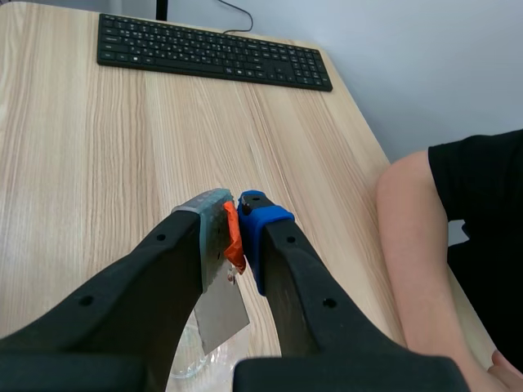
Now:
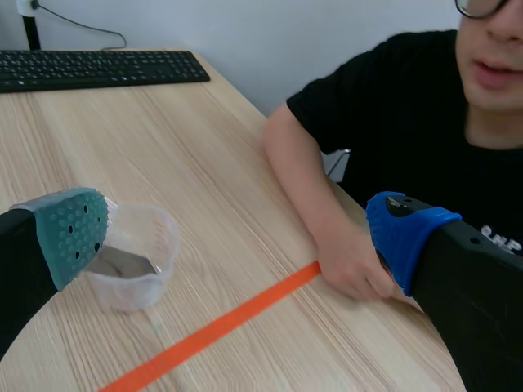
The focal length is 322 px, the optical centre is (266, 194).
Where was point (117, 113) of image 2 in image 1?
[220, 114]
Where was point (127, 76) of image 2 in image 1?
[243, 69]
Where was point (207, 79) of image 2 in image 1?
[329, 90]
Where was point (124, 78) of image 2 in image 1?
[239, 72]
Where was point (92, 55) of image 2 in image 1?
[214, 37]
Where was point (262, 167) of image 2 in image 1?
[366, 224]
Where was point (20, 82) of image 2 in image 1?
[135, 58]
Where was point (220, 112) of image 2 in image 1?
[333, 135]
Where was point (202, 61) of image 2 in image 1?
[329, 66]
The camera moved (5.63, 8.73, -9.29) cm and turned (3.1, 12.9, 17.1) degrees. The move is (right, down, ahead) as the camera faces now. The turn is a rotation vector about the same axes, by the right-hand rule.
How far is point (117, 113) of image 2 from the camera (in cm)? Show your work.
Same point in image 1: (220, 114)
Lens distortion: small
Without the rotation = (220, 114) rotated by (-3.1, -12.9, -17.1) degrees = (123, 156)
Parallax in y = 156 − 113 = 43 px
Pixels from centre = 156 − 194 = -38 px
Depth = (focal length × move down − pixels from centre × move ahead) ÷ parallax = (322 × 8.73 − (-38) × (-9.29)) ÷ 43 = (2811.06 − 353.02) ÷ 43 = 2458.04 ÷ 43 = 57.2 cm
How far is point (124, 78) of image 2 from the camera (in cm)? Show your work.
Same point in image 1: (239, 72)
Lens distortion: small
Without the rotation = (239, 72) rotated by (-3.1, -12.9, -17.1) degrees = (131, 110)
Parallax in y = 110 − 78 = 32 px
Pixels from centre = 110 − 194 = -84 px
Depth = (focal length × move down − pixels from centre × move ahead) ÷ parallax = (322 × 8.73 − (-84) × (-9.29)) ÷ 32 = (2811.06 − 780.36) ÷ 32 = 2030.7 ÷ 32 = 63.5 cm
